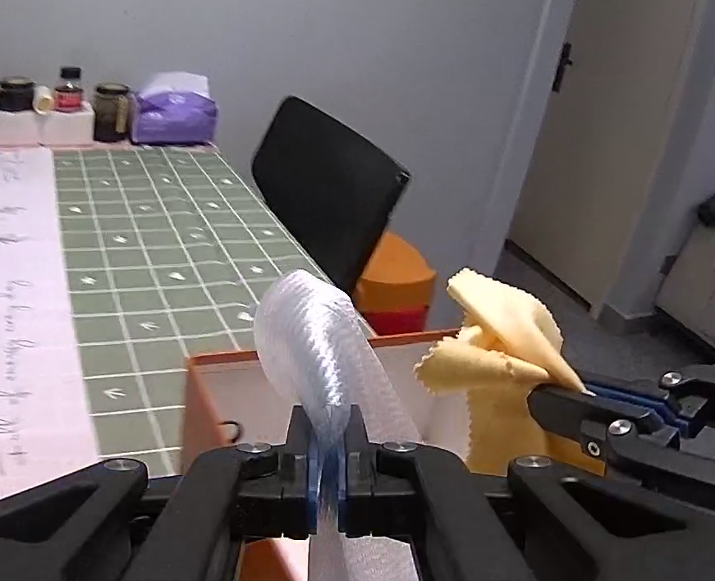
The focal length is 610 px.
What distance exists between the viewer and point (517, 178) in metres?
1.609

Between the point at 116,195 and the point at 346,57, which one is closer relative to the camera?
the point at 116,195

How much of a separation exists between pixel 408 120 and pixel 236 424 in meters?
1.089

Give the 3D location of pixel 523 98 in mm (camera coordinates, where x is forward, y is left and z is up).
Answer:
(1476, -427, 489)

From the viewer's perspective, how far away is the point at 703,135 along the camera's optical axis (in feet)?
6.847

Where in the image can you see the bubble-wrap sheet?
(321,349)

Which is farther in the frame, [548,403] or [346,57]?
[346,57]

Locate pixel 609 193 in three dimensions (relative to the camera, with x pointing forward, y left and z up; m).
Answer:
(2.473, -1.092, 0.414)

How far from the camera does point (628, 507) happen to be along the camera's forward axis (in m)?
0.080

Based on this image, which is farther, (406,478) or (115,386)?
(115,386)

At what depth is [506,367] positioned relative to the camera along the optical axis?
201mm

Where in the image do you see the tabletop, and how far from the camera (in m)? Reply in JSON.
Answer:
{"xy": [167, 219], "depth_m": 0.771}

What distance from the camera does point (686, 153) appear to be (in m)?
2.118

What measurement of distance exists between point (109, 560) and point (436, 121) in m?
1.408

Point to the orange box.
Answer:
[214,409]

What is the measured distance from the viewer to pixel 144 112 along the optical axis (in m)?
0.989

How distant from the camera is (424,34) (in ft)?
4.127

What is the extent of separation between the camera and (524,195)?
9.698 ft

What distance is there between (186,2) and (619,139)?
6.617 feet

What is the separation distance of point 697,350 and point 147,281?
8.326 ft
